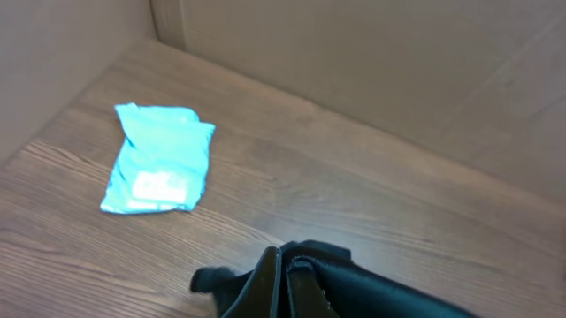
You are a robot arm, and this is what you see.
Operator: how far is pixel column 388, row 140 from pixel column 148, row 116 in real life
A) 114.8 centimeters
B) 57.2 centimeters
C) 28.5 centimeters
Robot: B)
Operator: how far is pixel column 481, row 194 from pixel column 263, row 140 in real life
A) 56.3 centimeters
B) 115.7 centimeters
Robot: A)
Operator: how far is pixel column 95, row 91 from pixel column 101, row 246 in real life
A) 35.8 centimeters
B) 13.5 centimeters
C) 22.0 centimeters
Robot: A)
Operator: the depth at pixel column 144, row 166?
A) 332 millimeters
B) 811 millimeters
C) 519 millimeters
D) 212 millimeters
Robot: C)
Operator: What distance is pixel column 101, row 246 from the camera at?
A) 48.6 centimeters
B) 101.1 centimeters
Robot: A)
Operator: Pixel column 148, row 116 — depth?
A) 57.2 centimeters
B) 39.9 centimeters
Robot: A)
